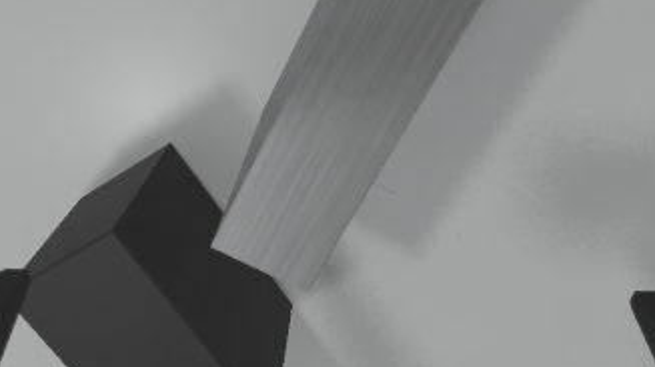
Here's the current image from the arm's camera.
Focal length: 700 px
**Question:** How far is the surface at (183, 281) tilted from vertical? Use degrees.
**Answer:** 0 degrees.

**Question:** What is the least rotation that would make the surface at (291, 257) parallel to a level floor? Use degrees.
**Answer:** 0 degrees.

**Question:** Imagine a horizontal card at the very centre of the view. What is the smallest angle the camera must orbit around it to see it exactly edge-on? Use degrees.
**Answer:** 64 degrees.

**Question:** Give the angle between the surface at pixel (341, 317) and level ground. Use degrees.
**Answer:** 0 degrees.

